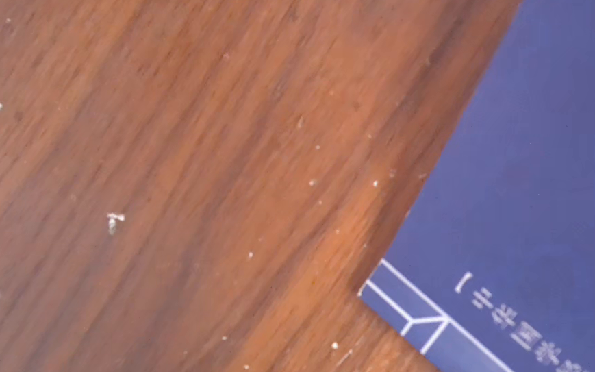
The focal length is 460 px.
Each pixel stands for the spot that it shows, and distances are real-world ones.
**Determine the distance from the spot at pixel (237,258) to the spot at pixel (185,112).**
0.039m.

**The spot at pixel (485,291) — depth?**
0.089m.

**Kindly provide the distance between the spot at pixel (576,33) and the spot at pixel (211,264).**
0.090m.

